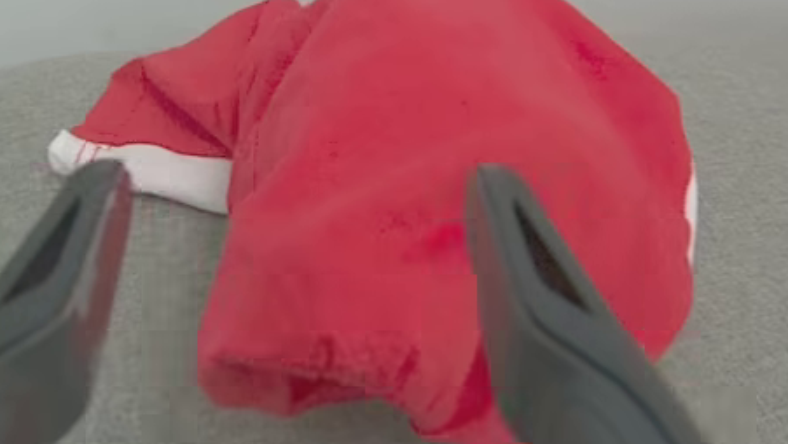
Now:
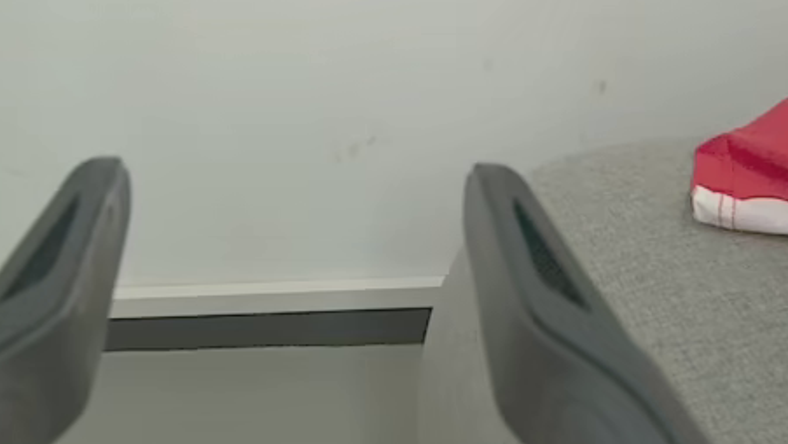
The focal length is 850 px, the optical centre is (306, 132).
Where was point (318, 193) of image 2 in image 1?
out of view
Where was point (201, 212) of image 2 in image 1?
out of view
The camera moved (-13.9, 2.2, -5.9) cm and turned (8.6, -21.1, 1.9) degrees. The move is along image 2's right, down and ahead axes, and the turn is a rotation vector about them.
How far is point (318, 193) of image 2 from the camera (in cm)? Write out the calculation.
In image 1: out of view, so can't triangulate
Estimated depth ≈ 72.5 cm
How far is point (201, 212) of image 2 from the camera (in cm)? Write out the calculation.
In image 1: out of view, so can't triangulate
Estimated depth ≈ 73.6 cm
